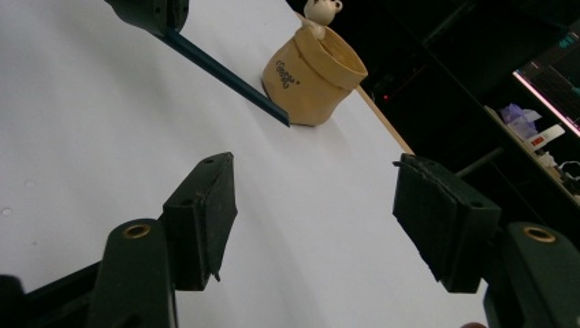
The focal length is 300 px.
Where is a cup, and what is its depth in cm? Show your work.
Position in the image: (311, 78)
Edges: (290, 38), (349, 93)
Span in the image = sqrt((349 - 290)^2 + (93 - 38)^2) = 81 px
Actual span ≈ 7.6 cm
Distance from the camera = focal length * actual span / span in the image = 300 * 7.6 / 81 = 28.1 cm
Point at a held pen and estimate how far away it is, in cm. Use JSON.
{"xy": [226, 73], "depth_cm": 13.6}
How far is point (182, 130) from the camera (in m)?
0.206
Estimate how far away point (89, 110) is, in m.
0.172
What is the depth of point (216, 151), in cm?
21.3
